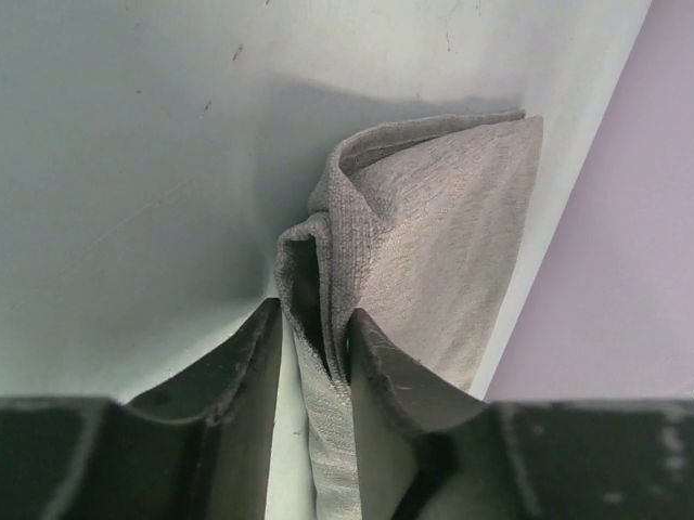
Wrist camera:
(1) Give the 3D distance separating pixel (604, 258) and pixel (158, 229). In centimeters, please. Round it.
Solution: about 69 cm
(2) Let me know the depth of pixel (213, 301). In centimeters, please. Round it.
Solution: about 13 cm
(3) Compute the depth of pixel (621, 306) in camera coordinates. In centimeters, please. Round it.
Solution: about 67 cm
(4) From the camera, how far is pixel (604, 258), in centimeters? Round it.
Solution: about 67 cm
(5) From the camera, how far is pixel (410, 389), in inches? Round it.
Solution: about 3 in
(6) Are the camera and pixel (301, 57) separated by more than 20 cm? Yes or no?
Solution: no
